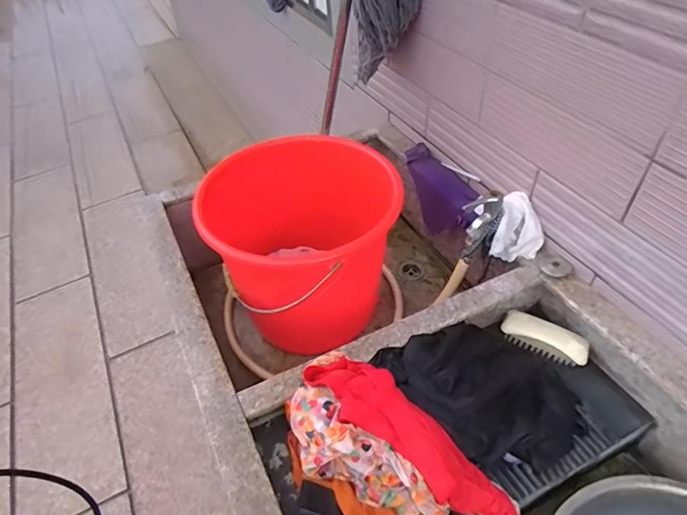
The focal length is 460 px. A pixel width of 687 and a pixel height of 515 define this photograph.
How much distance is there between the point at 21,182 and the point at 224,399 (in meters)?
2.169

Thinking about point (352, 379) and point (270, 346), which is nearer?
point (352, 379)

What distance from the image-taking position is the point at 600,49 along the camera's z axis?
1.855 feet

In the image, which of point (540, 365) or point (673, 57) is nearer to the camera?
point (673, 57)

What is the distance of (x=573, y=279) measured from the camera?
0.724 meters

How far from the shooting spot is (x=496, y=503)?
0.548 metres

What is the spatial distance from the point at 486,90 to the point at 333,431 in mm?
591

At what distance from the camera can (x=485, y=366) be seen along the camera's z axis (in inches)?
25.87

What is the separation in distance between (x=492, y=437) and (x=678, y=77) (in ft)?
1.492

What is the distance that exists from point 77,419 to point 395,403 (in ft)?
4.045

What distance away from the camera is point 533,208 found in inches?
29.99

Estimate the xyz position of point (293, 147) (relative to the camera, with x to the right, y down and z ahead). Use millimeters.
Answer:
(-91, -198, 837)

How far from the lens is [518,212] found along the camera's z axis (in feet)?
2.490

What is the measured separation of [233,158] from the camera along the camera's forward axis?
0.813m

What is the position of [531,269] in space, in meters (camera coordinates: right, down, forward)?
(0.296, 0.020, 0.740)

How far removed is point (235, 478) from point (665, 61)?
0.662 metres

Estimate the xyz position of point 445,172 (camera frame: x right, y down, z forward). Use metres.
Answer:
(0.197, -0.165, 0.906)

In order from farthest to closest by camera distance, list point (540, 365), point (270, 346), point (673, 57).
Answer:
point (270, 346), point (540, 365), point (673, 57)

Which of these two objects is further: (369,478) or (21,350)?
(21,350)

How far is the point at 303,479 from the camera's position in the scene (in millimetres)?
554

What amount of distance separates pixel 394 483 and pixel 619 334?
0.387 metres

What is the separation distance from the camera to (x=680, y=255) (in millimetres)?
579

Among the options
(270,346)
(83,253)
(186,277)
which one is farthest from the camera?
(83,253)
